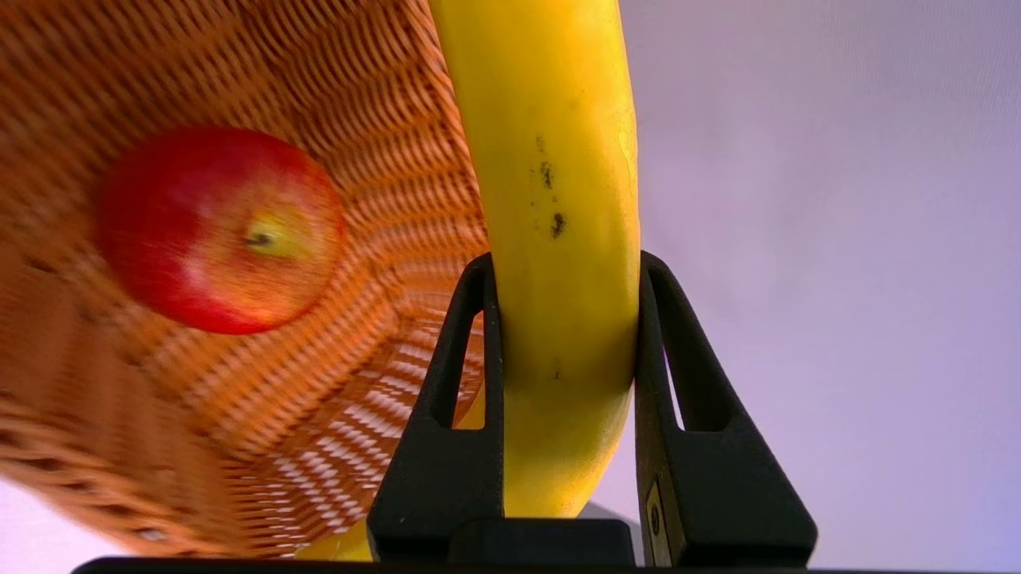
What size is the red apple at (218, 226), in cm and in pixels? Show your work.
True size ≈ 6.9 cm
Edges: (172, 319), (264, 134)
Size in pixels = √((264 - 172)² + (319 - 134)²) = 207 px
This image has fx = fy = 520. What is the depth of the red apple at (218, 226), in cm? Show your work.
Depth = focal length × true size / size in pixels = 520 × 6.9 / 207 = 17.3 cm
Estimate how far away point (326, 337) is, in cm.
28.2
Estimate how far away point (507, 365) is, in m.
0.108
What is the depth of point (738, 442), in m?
0.079
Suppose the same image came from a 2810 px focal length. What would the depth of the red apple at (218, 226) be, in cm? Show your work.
Depth = focal length × true size / size in pixels = 2810 × 6.9 / 207 = 93.7 cm
